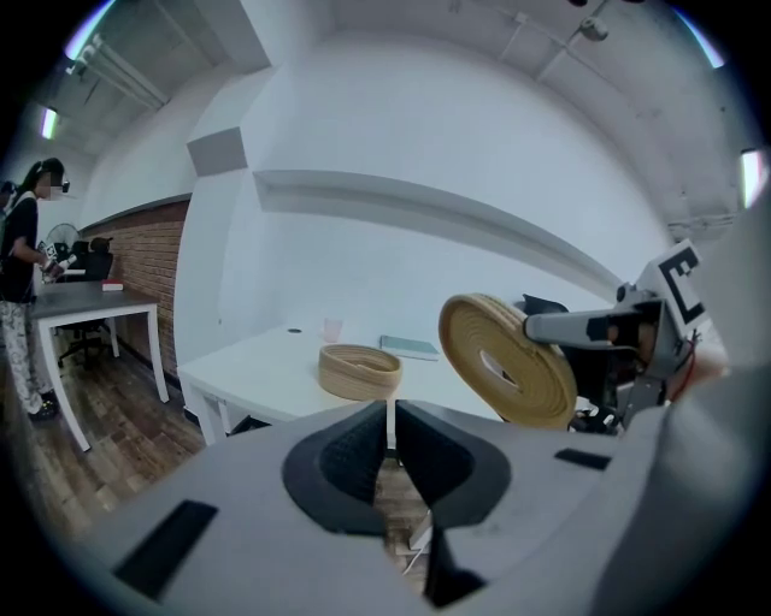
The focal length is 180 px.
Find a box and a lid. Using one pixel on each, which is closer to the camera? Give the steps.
Box: at (359, 371), depth ≈ 36.9 cm
Lid: at (506, 360), depth ≈ 18.5 cm
Comparison: 18.5 < 36.9
Closer to the camera: lid
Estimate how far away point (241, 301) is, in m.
0.776
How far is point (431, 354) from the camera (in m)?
0.742
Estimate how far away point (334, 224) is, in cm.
81.2
